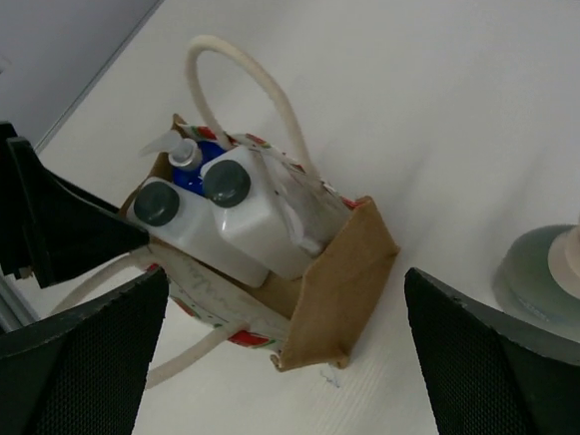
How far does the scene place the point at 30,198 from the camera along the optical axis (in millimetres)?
246

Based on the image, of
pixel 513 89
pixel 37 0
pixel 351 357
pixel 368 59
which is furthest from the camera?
pixel 37 0

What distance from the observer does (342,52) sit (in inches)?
20.85

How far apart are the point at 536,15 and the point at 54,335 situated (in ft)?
1.87

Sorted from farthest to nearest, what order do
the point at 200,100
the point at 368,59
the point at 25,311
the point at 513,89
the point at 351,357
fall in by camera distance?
the point at 25,311 → the point at 368,59 → the point at 513,89 → the point at 351,357 → the point at 200,100

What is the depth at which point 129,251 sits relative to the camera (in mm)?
314

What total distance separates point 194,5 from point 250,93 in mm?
246

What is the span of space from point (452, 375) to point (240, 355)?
1.161ft

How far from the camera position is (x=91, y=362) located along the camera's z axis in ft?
0.30

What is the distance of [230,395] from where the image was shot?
1.364 feet

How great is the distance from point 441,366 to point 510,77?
43.5 cm

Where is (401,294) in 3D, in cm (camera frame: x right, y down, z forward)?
(11.4, 7.8, 39.4)

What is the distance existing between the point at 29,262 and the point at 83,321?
22.0cm

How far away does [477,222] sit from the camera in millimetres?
395

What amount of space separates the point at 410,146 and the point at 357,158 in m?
0.06

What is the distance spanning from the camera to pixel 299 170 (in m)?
0.31

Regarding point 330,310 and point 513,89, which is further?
point 513,89

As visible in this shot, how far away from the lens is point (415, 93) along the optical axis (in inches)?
18.56

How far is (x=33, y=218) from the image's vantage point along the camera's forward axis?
250 mm

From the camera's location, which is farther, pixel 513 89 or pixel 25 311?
pixel 25 311

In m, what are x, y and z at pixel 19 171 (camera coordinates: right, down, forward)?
(-0.165, -0.028, 0.239)

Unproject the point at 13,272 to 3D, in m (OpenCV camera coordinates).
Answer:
(-0.188, 0.038, 0.264)

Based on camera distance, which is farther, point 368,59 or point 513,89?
point 368,59
